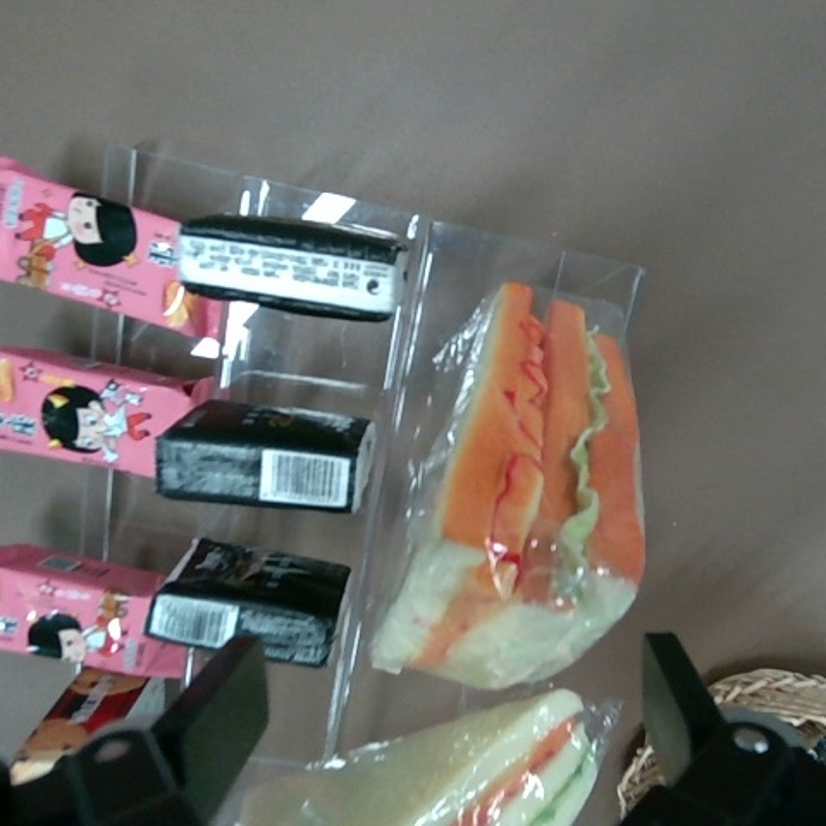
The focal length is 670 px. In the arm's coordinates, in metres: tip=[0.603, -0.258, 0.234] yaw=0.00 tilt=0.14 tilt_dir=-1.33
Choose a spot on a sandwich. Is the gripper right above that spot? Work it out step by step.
Sandwich: pixel (522, 572)
Going straight down, the gripper lands at: (460, 641)
Gap right in the image: about 0.014 m
Gap up in the image: about 0.022 m
Image right, in the arm's axes = (cos(yaw), sin(yaw)) = (cos(0.00), sin(0.00)) = (1.000, 0.000)
Image up, in the arm's axes = (-sin(yaw), cos(yaw)) = (0.000, 1.000)
Move = gap right * image right + gap up * image up = 0.014 * (1.000, 0.000) + 0.022 * (0.000, 1.000) = (0.014, 0.022) m
Target = tip + move = (0.603, -0.258) + (0.014, 0.022) = (0.617, -0.236) m
Length of the move = sqrt(0.014^2 + 0.022^2) = 0.026 m
Lined up (within 0.02 m)? 0.026 >= 0.02, so no
